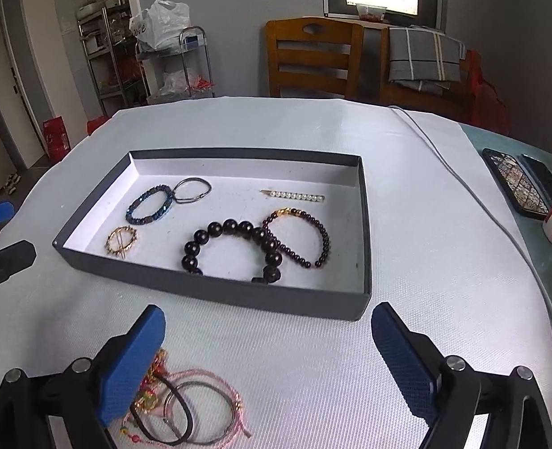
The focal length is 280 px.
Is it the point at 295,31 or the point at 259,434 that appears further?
the point at 295,31

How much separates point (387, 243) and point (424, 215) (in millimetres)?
67

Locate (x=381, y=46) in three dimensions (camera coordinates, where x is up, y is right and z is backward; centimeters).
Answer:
(68.3, 40.9, -84.0)

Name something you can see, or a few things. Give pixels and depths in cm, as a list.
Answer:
- cloth [313,388]: 16.0 cm

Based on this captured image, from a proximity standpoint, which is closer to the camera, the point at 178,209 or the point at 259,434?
the point at 259,434

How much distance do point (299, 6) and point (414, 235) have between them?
3.799 ft

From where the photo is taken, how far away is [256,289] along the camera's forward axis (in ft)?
0.586

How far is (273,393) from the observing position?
15.9 centimetres

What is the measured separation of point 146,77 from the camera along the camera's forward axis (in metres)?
1.220

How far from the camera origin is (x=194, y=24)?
38.41 inches

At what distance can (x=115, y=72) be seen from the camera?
178.5 cm

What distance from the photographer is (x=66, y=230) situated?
0.228m

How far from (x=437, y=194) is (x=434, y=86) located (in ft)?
2.794

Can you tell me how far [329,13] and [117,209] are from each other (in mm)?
1206

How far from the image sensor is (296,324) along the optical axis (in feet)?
0.642

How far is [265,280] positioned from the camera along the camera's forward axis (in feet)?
0.696

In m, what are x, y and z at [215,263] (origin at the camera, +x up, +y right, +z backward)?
(-0.034, -0.053, -0.235)

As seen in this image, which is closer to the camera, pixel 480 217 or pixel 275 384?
pixel 275 384
